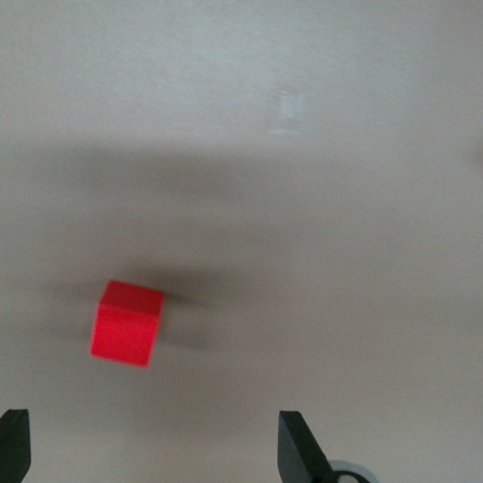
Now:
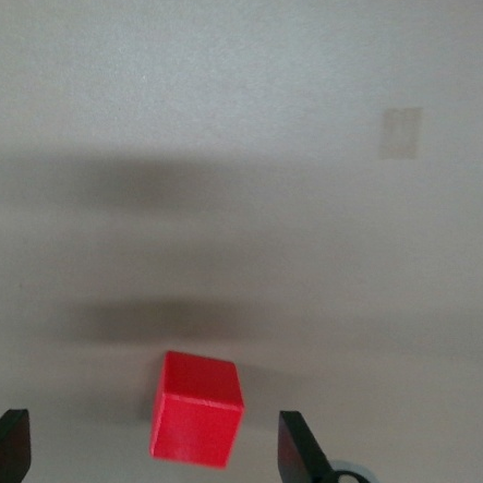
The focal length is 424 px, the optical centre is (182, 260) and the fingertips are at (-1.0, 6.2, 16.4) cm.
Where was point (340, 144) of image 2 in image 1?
[238, 120]
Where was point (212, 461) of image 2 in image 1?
[136, 361]
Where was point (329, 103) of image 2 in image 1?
[228, 86]
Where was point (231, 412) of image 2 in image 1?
[150, 321]
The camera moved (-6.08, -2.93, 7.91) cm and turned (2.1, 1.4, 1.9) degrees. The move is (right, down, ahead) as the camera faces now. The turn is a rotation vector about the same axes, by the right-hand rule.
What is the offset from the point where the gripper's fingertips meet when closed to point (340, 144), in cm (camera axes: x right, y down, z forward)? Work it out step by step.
Same point in image 1: (238, 120)
Lens distortion: small
Corrected for the turn = (238, 120) rotated by (-2.1, -1.4, -1.9) degrees = (223, 136)
Disparity in x = 223 - 340 = -117 px
Pixels from centre = 223 - 182 = 41 px
Depth = (focal length × move right - pixels from centre × move ahead) / disparity = (424 × (-6.08) - 41 × 7.91) / (-117) = (-2577.92 - 324.31) / (-117) = -2902.23 / (-117) = 24.8 cm
Right of the camera = (x - centre x) × depth / focal length = (340 - 182) × 24.8 / 424 = 9.2 cm
Down from the camera = (y - centre y) × depth / focal length = (144 - 260) × 24.8 / 424 = -6.8 cm
From the fingertips = (right, down, depth) - fingertips = (9.2, -6.8, 24.8) - (-1.0, 6.2, 16.4) = (10.2, -13.0, 8.4) cm
Would closing now pinch that exact spot? no
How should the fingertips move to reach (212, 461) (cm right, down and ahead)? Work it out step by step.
Same point in image 1: (136, 361)
Lens distortion: small
Corrected for the turn = (136, 361) rotated by (-2.1, -1.4, -1.9) degrees = (129, 380)
Disparity in x = 129 - 212 = -83 px
Pixels from centre = 129 - 182 = -53 px
Depth = (focal length × move right - pixels from centre × move ahead) / disparity = (424 × (-6.08) - (-53) × 7.91) / (-83) = (-2577.92 - (-419.23)) / (-83) = -2158.69 / (-83) = 26.0 cm
Right of the camera = (x - centre x) × depth / focal length = (212 - 182) × 26.0 / 424 = 1.8 cm
Down from the camera = (y - centre y) × depth / focal length = (461 - 260) × 26.0 / 424 = 12.3 cm
From the fingertips = (right, down, depth) - fingertips = (1.8, 12.3, 26.0) - (-1.0, 6.2, 16.4) = (2.8, 6.1, 9.6) cm
Would closing now pinch that exact spot? no
